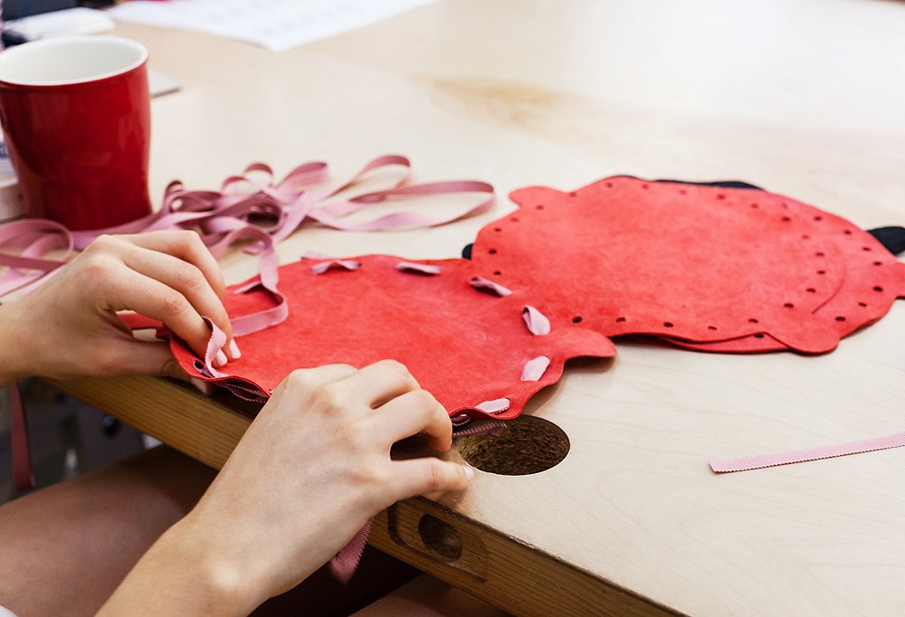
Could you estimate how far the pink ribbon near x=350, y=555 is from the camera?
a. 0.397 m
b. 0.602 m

b

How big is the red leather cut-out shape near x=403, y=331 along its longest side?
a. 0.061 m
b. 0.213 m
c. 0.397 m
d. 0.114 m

b

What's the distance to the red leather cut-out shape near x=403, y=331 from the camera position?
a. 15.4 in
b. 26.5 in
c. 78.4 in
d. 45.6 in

b

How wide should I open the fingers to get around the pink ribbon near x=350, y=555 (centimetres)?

1.0 cm

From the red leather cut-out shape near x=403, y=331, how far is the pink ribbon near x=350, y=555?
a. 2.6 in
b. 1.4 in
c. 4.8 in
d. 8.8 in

c

